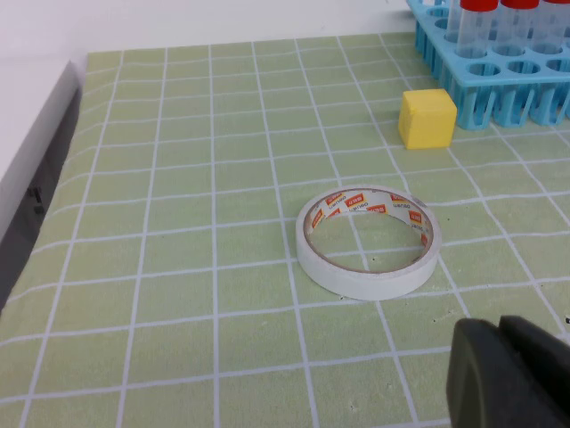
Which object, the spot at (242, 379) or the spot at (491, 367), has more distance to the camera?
The spot at (242, 379)
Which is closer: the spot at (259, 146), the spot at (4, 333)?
The spot at (4, 333)
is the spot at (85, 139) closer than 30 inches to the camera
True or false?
True
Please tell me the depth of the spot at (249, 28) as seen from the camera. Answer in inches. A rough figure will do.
26 inches
